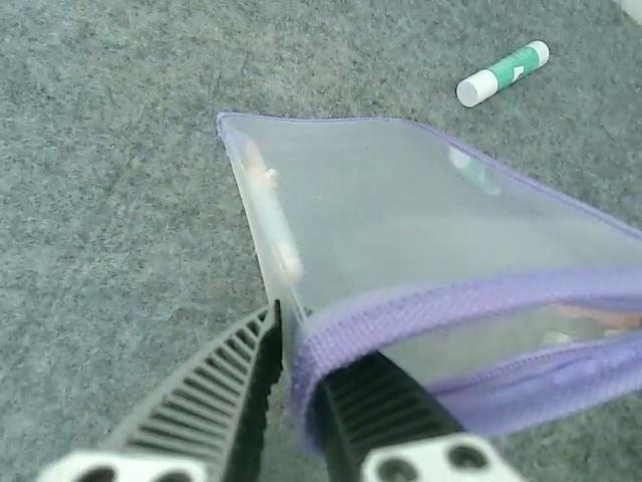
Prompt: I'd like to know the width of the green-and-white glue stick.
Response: Approximately 19 mm.

